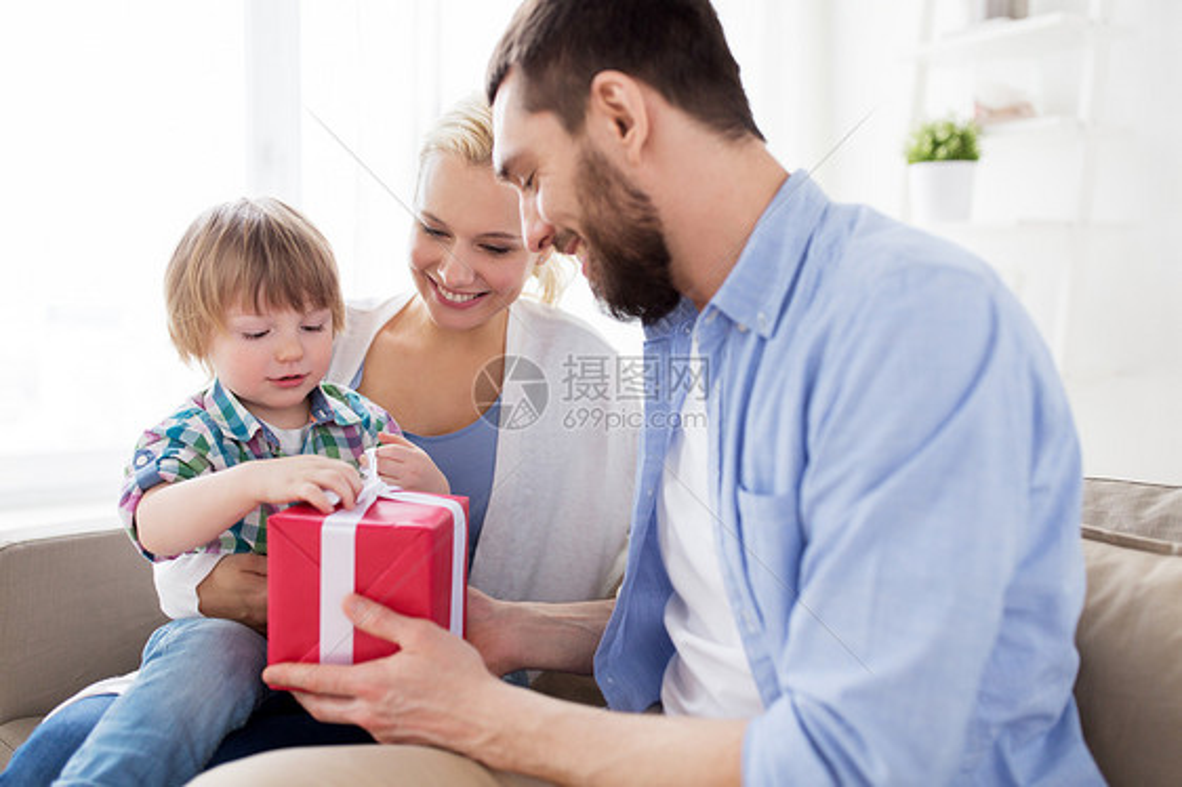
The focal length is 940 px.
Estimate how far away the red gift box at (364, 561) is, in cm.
95.1
